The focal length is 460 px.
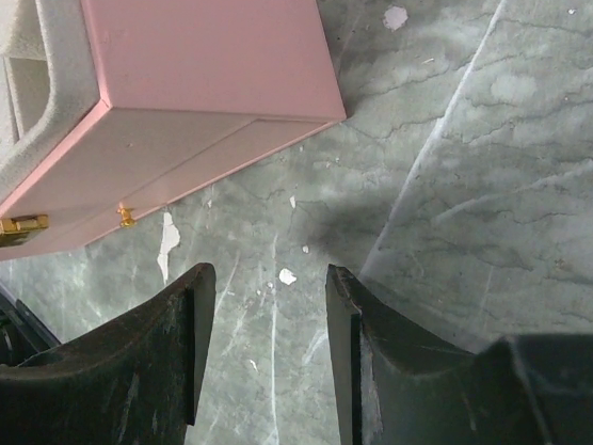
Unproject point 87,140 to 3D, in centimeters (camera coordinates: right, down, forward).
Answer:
(-4.8, -1.9, 10.4)

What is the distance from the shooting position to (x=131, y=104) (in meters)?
0.092

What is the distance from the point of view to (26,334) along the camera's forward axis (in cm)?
39.3

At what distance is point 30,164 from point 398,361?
0.104 metres

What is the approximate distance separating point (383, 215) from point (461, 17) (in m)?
0.058

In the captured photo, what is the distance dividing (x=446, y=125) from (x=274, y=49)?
51 millimetres

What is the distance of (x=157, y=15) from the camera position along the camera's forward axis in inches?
3.97

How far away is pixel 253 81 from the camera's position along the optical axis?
119 millimetres

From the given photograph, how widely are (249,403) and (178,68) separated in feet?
0.491

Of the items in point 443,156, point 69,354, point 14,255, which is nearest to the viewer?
point 69,354

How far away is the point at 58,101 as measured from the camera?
89mm

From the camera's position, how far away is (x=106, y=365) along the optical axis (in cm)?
7.1

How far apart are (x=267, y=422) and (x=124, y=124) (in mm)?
143

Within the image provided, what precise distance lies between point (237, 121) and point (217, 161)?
40 millimetres

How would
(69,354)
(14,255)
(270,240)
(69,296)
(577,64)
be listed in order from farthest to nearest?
(69,296)
(14,255)
(270,240)
(577,64)
(69,354)

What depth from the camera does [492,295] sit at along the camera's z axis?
0.401 ft

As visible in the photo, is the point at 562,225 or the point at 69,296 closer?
the point at 562,225

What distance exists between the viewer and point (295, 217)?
16.8 cm

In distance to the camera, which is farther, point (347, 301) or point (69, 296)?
point (69, 296)

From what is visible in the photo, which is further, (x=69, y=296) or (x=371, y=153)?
(x=69, y=296)

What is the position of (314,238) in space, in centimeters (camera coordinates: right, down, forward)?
(0.6, 0.6, 16.3)

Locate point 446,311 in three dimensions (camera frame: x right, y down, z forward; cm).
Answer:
(4.2, 2.5, 13.2)

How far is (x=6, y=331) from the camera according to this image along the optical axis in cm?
40.1
